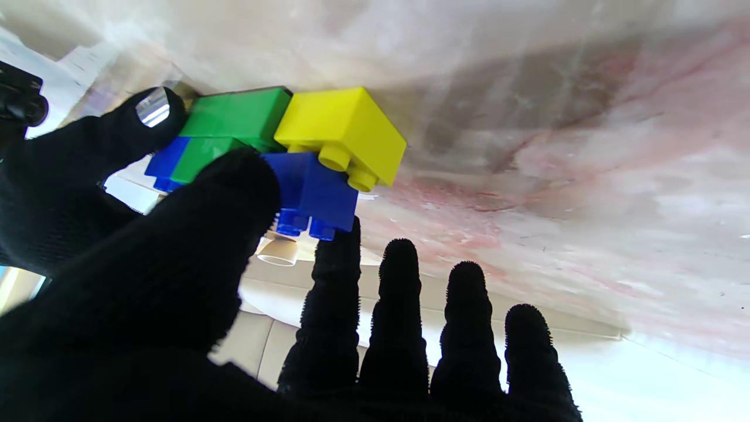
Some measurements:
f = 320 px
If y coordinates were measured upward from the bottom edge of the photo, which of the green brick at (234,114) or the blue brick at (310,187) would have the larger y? the green brick
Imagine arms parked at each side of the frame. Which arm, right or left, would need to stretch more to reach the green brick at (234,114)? right
